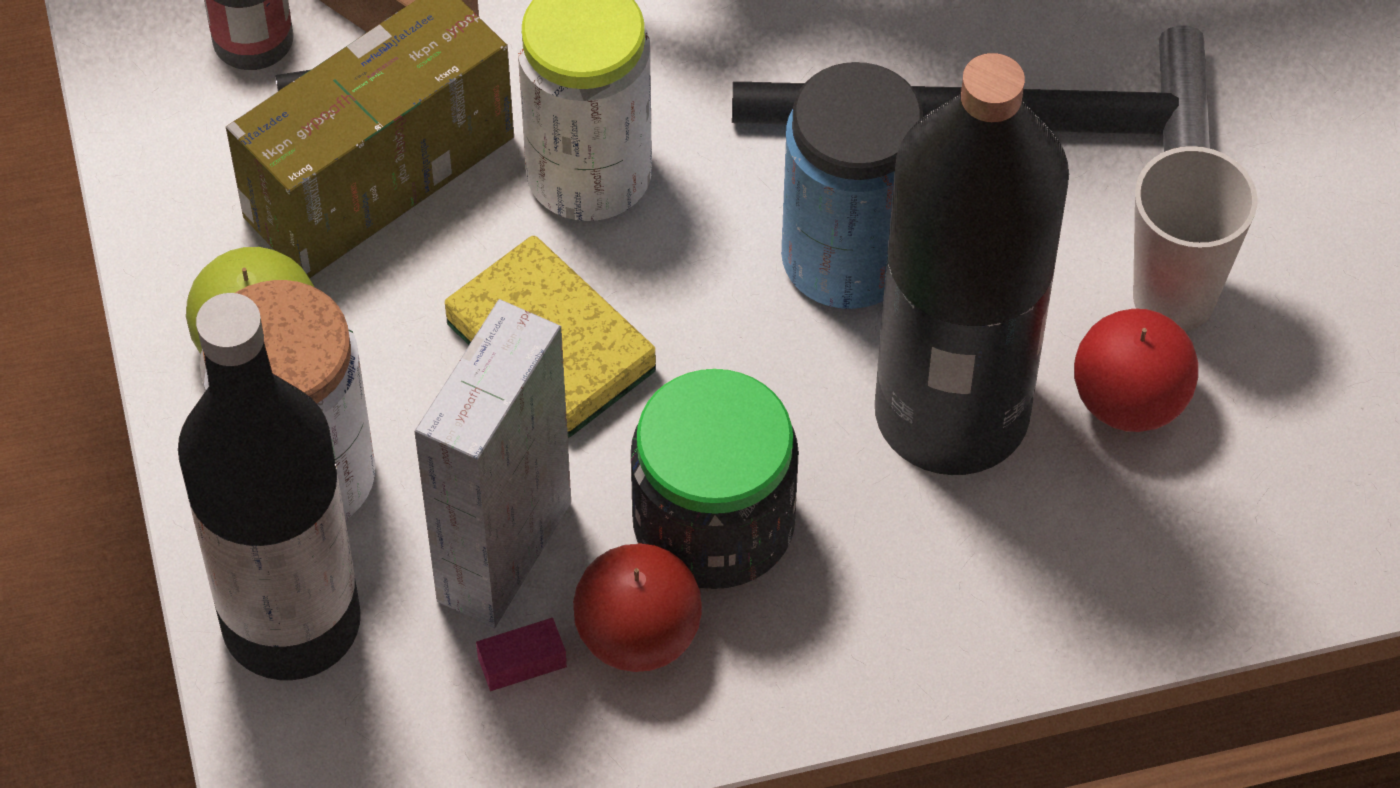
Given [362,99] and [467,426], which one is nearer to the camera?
[467,426]

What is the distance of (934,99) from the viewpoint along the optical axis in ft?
6.724

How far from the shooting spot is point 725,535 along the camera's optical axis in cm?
185.2

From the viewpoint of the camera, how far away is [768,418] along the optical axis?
1854 mm

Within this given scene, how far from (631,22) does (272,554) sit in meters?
0.376

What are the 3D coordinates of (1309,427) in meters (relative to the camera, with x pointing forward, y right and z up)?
(1.964, 0.342, -0.019)

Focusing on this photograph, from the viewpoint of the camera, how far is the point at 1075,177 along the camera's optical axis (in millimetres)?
2052

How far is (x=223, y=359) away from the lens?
1645 mm

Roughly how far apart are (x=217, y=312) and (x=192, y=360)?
34.6cm

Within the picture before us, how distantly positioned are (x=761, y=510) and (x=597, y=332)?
0.178m

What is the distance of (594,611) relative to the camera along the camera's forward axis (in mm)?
1842

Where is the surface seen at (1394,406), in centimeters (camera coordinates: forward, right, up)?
(197.1, 39.1, -0.7)

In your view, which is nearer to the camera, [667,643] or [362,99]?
[667,643]

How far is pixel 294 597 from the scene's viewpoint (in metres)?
1.804

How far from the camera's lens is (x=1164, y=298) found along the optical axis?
77.30 inches

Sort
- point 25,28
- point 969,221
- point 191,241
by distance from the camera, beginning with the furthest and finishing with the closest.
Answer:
1. point 25,28
2. point 191,241
3. point 969,221

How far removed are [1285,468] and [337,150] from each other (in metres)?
0.557
